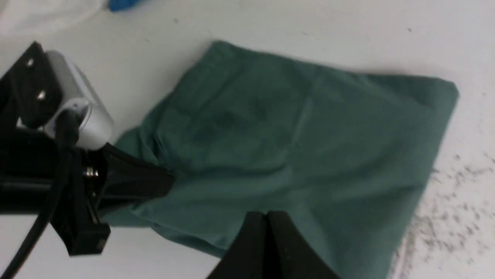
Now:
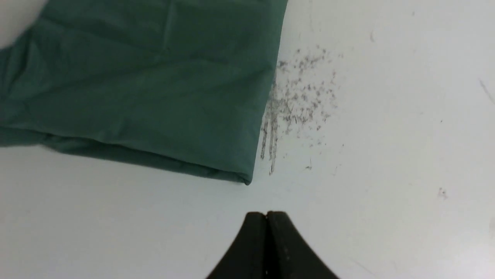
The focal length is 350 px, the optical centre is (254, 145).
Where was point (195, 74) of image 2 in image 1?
[324, 181]
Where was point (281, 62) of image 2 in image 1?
[433, 170]
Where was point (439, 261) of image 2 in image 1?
out of view
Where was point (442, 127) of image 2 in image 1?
out of view
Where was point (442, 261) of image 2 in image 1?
out of view
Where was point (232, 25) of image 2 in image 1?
[378, 123]
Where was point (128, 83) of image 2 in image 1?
[246, 182]
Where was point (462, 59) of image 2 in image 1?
out of view
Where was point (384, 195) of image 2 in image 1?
out of view
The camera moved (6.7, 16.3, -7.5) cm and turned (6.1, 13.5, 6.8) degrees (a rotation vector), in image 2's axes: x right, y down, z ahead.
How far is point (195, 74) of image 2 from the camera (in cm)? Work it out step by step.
Same point in image 1: (324, 181)
Lens distortion: small
Corrected for the turn = (324, 181) rotated by (-6.1, -13.5, -6.8) degrees = (247, 214)
Shift in y = 214 − 74 = 140 px
Pixels from centre = 214 − 145 = 69 px
Depth = (focal length × move down − pixels from centre × move ahead) ÷ shift = (350 × 16.3 − 69 × (-7.5)) ÷ 140 = (5705 − (-517.5)) ÷ 140 = 6222.5 ÷ 140 = 44.4 cm
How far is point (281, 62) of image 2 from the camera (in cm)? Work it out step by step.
Same point in image 1: (433, 170)
Lens distortion: small
Corrected for the turn = (433, 170) rotated by (-6.1, -13.5, -6.8) degrees = (344, 189)
Shift in y = 189 − 62 = 127 px
Pixels from centre = 189 − 145 = 44 px
Depth = (focal length × move down − pixels from centre × move ahead) ÷ shift = (350 × 16.3 − 44 × (-7.5)) ÷ 127 = (5705 − (-330)) ÷ 127 = 6035 ÷ 127 = 47.5 cm
